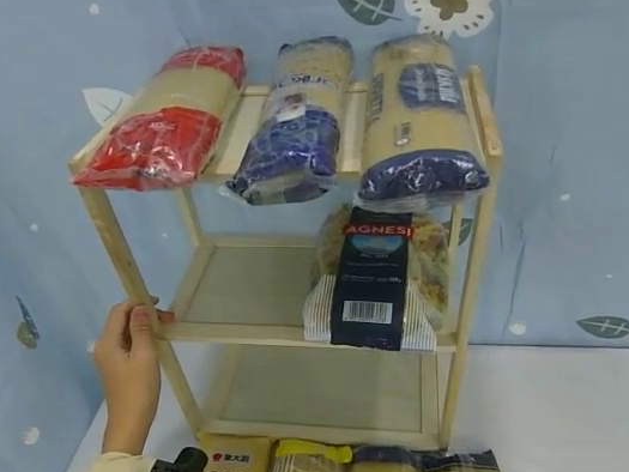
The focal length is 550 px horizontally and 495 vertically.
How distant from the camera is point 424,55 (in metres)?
0.492

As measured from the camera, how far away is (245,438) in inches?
25.30

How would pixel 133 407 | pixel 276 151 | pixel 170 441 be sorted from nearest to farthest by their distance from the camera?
pixel 276 151 < pixel 133 407 < pixel 170 441

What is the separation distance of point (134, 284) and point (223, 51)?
0.248 metres

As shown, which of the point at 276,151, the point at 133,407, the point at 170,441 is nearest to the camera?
the point at 276,151

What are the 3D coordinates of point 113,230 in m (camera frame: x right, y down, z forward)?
(-0.166, -0.005, 0.461)

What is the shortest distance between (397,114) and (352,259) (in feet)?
0.534

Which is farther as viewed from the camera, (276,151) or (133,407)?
(133,407)

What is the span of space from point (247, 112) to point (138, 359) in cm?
26.2

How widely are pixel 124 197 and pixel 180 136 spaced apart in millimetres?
380

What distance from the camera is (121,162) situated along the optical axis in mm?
354

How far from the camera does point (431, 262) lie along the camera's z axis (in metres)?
0.531

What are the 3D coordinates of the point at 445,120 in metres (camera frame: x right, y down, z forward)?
(0.085, -0.081, 0.370)

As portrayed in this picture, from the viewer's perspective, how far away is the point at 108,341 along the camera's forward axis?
19.69 inches

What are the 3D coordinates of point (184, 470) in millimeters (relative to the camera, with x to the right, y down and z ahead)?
(-114, 225, 459)

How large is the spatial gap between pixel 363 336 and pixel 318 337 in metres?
0.039

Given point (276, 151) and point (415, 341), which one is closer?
point (276, 151)

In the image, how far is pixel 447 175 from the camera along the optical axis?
32.5 cm

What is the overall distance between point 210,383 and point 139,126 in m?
0.456

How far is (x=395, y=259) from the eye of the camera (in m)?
0.499

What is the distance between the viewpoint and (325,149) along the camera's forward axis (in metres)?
0.348

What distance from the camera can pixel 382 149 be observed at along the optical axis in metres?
0.360
